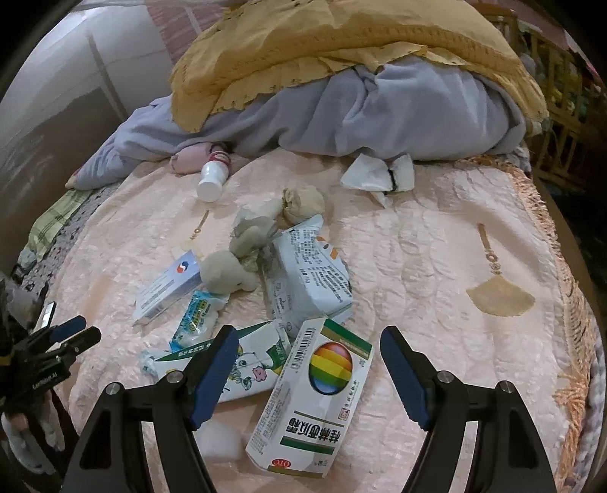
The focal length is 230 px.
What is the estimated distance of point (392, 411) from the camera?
13.4 centimetres

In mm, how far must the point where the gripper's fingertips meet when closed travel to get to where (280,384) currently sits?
39

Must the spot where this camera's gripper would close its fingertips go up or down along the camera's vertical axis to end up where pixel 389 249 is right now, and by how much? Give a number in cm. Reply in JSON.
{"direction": "up", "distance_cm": 5.6}

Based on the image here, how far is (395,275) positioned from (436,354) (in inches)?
3.24

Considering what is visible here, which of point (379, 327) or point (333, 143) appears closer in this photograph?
point (379, 327)

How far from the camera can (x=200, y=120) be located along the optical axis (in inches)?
14.02

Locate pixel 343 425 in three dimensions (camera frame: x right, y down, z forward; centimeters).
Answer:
(2.4, 9.9, 12.4)

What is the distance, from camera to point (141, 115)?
0.684 m

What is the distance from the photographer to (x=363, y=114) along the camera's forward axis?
212 millimetres

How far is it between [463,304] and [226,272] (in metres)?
0.219

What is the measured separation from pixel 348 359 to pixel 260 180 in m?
0.300

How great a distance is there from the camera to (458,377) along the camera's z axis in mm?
134

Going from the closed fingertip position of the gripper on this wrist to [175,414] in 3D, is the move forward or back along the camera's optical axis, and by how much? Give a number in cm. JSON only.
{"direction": "back", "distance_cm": 7.5}

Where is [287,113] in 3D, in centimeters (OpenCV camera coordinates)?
(-2.6, -22.4, 28.1)

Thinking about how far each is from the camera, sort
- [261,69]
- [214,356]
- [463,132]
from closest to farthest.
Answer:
1. [214,356]
2. [463,132]
3. [261,69]

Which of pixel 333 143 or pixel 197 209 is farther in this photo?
pixel 197 209

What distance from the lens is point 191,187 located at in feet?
1.279

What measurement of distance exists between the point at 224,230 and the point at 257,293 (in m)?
0.128

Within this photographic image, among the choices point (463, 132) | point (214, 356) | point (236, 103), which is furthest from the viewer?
point (236, 103)

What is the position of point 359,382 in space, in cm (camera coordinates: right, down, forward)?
(3.5, 7.5, 13.9)

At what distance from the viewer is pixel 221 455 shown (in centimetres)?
14.1

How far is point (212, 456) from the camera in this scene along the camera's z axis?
0.464ft

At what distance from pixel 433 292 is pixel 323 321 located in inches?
4.26

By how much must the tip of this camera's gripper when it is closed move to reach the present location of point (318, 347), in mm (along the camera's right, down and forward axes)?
(7, 11, 6)

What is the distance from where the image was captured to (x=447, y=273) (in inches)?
7.34

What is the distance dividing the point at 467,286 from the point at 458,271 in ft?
0.057
